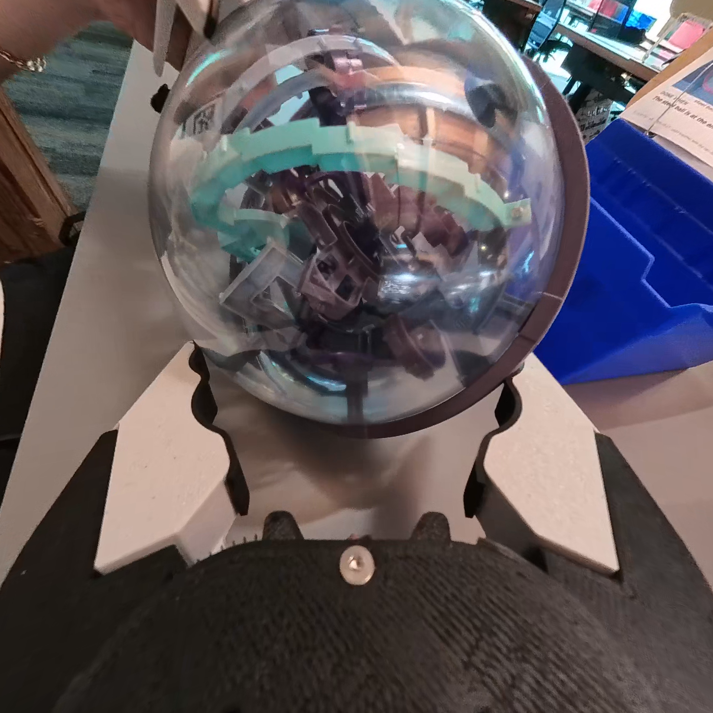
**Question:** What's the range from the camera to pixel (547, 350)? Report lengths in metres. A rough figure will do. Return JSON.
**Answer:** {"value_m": 0.22}

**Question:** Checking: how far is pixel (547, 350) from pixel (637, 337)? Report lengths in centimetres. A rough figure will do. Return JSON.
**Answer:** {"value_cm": 6}

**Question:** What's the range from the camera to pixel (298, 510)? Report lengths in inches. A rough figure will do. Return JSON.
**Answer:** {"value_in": 6}

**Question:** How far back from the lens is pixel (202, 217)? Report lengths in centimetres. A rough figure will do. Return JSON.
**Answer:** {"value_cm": 8}

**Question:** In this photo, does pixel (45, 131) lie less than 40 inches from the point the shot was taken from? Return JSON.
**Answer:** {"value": false}

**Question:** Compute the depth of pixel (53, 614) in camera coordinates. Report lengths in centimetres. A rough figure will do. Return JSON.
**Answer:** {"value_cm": 5}

